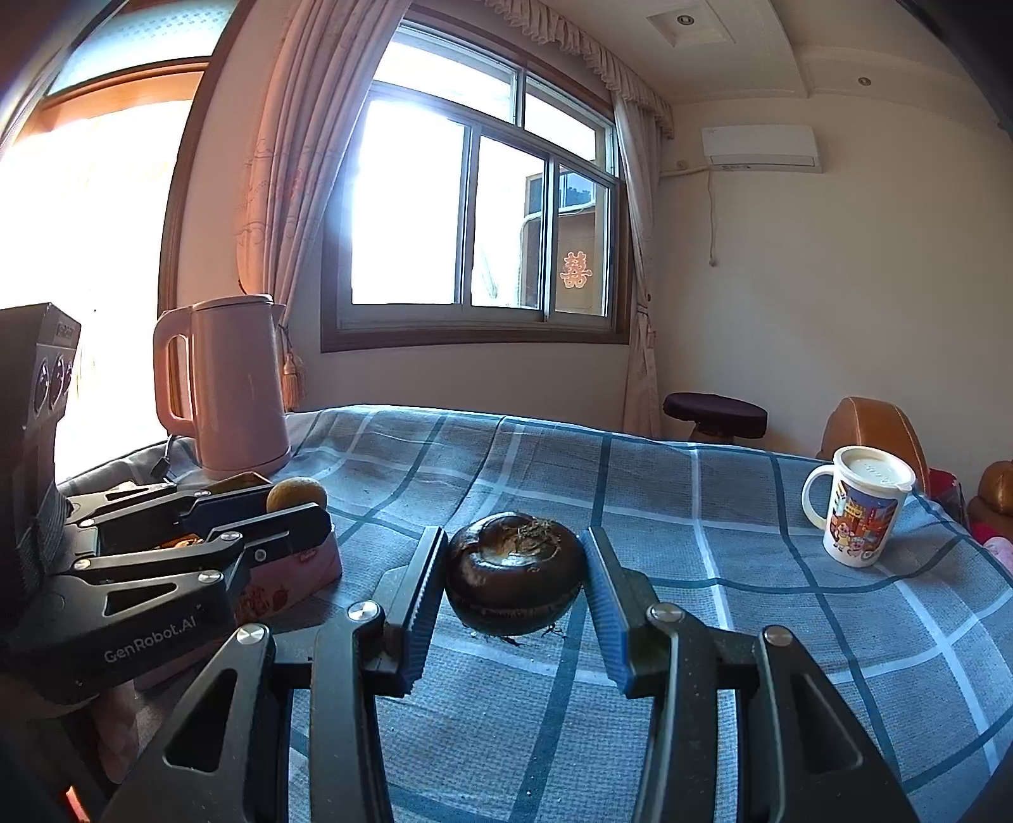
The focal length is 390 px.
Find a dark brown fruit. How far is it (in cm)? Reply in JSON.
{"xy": [515, 570], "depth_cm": 10.0}
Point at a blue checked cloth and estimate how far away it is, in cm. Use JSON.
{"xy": [525, 732], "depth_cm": 14.9}
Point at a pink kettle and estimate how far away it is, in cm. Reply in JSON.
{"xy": [230, 381], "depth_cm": 38.2}
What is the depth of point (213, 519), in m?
0.131
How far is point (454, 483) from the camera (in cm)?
40.6
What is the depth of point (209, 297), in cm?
81.9
